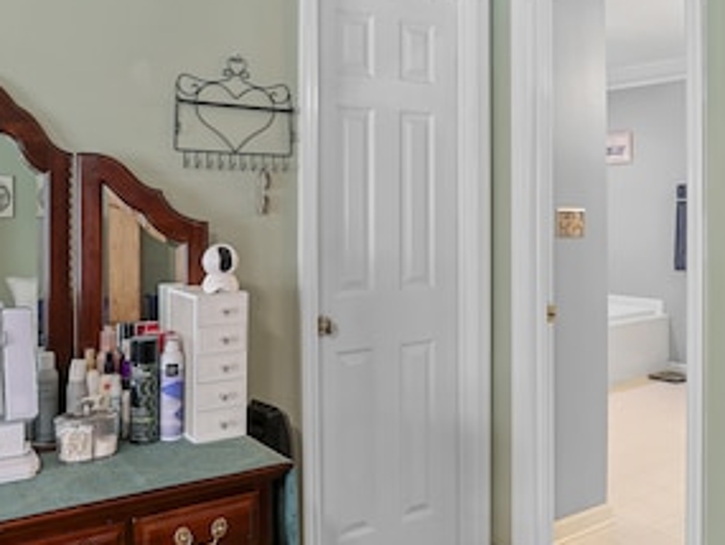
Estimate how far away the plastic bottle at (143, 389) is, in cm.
208.8
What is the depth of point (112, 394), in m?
2.090
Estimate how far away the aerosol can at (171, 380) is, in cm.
209.8
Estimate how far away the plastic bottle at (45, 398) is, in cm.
206.1
